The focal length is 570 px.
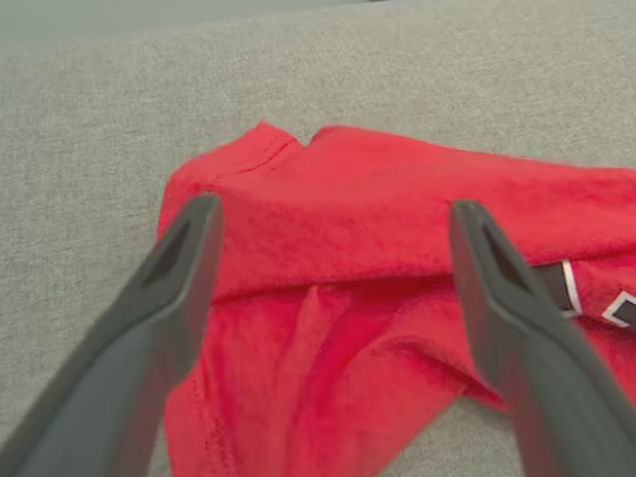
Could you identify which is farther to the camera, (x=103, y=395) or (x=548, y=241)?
(x=548, y=241)

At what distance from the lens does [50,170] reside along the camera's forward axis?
26.7 centimetres

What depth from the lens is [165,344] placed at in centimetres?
7.9

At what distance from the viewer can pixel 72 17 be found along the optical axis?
0.667 meters

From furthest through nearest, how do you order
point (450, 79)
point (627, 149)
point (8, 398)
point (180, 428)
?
point (450, 79) > point (627, 149) > point (8, 398) > point (180, 428)

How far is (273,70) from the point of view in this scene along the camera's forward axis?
318mm

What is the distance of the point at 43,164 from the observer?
268 mm

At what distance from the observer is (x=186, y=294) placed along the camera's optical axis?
8.3 cm

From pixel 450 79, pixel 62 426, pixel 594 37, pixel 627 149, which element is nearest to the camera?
pixel 62 426

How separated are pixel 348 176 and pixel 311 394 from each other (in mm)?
81

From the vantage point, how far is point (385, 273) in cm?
19.2

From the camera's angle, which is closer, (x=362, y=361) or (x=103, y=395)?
(x=103, y=395)

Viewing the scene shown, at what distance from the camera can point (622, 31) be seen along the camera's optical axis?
360 mm

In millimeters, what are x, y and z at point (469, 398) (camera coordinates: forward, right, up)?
(219, 57, -60)

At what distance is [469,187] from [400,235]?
36 millimetres

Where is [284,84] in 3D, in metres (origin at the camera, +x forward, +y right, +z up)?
(0.310, -0.018, 0.087)

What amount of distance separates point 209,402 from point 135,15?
625 mm

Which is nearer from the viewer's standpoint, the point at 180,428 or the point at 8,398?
the point at 180,428

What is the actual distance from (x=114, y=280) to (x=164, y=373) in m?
0.170

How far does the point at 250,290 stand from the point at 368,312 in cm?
4.3

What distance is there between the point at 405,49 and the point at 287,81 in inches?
3.19

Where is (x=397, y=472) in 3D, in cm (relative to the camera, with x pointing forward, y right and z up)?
(20.6, 2.8, -8.2)

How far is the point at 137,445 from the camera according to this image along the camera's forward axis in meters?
0.073
